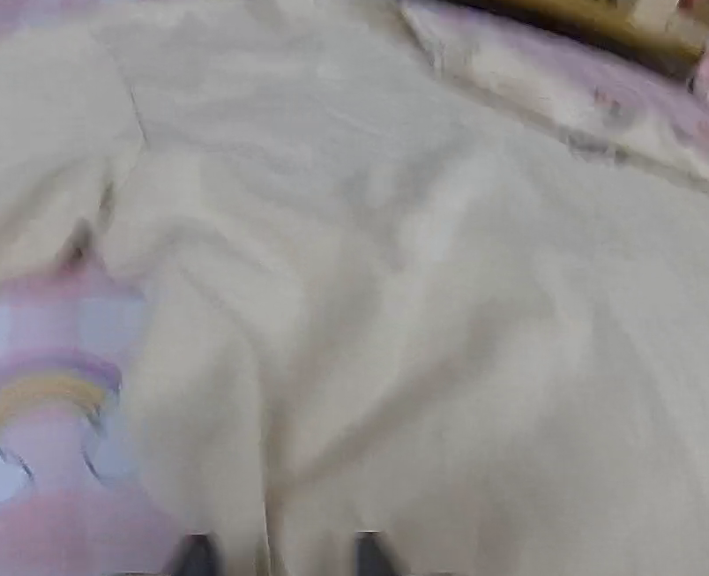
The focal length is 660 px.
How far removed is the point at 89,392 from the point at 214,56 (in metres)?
0.24

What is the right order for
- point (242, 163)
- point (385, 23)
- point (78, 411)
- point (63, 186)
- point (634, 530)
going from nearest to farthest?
1. point (78, 411)
2. point (634, 530)
3. point (63, 186)
4. point (242, 163)
5. point (385, 23)

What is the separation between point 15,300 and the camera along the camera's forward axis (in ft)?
0.72

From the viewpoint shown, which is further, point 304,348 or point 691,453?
point 691,453

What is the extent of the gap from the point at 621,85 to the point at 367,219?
0.40m

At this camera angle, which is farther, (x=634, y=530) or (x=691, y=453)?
(x=691, y=453)

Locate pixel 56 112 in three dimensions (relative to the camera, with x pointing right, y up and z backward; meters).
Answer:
(-0.146, 0.093, -0.302)

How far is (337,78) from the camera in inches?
15.36

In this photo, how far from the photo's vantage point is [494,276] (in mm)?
301

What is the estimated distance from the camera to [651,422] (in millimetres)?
272

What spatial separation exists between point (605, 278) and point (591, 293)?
0.02 meters

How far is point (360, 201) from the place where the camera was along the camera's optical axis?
1.015 ft

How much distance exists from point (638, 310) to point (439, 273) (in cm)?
11.8

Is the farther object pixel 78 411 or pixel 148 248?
pixel 148 248

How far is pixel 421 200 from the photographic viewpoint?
0.32 m

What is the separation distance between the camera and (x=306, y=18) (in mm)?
445

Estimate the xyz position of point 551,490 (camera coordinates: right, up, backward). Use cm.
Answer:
(7.4, -7.3, -22.9)

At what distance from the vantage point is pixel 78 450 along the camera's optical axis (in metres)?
0.19

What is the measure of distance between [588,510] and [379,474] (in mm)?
86

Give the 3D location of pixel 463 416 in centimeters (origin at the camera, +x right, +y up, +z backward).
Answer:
(4.1, -4.7, -24.0)

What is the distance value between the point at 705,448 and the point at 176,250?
0.25 m

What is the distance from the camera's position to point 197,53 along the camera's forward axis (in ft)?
1.22

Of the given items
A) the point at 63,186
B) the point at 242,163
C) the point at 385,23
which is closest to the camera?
the point at 63,186
